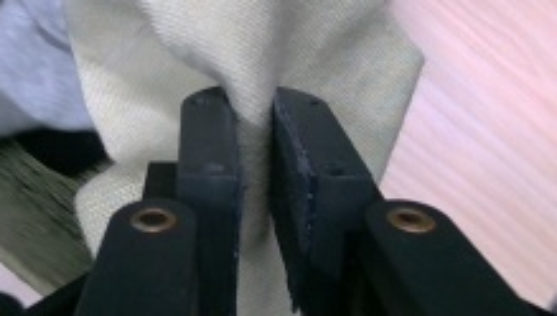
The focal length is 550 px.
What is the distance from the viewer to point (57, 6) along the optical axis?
0.269 m

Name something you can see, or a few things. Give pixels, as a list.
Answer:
- cream sock [235,11]

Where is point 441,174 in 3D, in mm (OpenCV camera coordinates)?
(96, 9, 353)

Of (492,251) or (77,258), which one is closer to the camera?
(77,258)

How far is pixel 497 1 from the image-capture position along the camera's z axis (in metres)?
0.361

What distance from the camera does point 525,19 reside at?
0.364 meters

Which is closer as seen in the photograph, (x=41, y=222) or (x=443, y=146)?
(x=41, y=222)

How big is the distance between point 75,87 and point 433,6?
22.4cm

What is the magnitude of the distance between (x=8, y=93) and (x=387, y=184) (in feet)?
0.736

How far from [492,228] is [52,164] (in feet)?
0.861

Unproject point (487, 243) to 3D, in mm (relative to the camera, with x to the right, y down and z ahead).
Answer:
(122, 49, 356)

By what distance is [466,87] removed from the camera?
0.357 metres

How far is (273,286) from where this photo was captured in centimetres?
11.4

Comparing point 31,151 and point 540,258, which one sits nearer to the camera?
point 31,151

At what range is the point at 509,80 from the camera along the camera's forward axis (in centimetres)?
36.2

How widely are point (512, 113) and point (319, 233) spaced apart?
317 mm

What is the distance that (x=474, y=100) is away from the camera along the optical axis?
357mm

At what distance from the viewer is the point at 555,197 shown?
365mm
